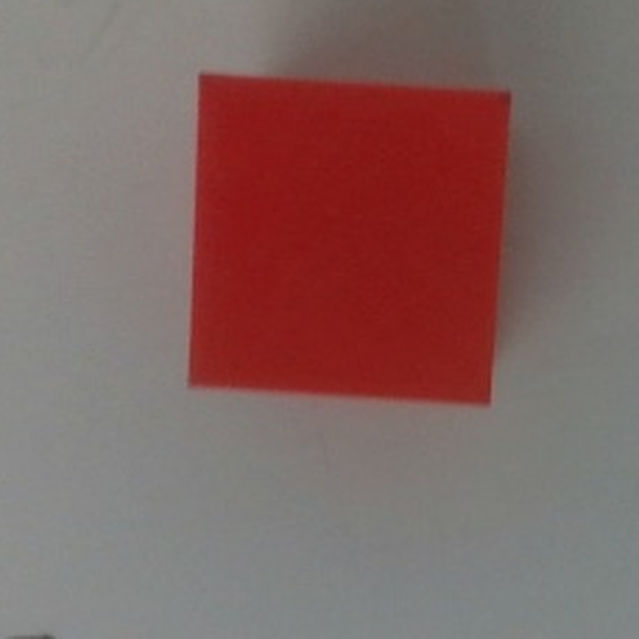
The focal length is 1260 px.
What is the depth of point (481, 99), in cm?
19.2
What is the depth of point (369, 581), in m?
0.254
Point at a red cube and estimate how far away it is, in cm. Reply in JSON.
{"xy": [347, 171], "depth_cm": 19.3}
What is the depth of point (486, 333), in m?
0.197
